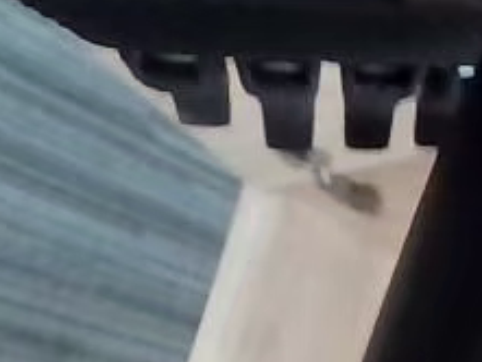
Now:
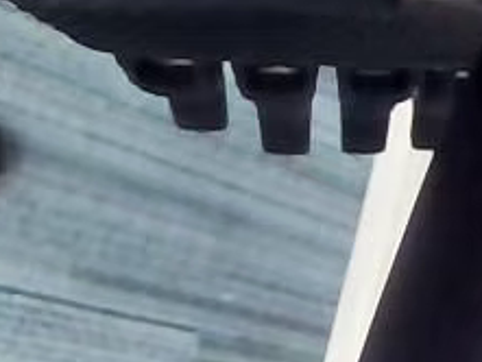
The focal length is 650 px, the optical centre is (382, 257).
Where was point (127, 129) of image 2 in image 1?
out of view
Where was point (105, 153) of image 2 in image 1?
out of view
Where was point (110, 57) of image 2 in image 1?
out of view
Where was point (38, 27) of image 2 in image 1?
out of view
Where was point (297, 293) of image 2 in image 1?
out of view
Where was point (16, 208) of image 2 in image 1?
out of view
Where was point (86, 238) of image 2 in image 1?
out of view
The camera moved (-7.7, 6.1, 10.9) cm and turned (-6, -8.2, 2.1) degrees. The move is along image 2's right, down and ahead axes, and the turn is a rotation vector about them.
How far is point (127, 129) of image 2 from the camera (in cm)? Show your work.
In image 1: out of view, so can't triangulate
Depth ≈ 49.9 cm
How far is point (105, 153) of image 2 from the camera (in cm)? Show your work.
In image 1: out of view, so can't triangulate
Depth ≈ 49.1 cm
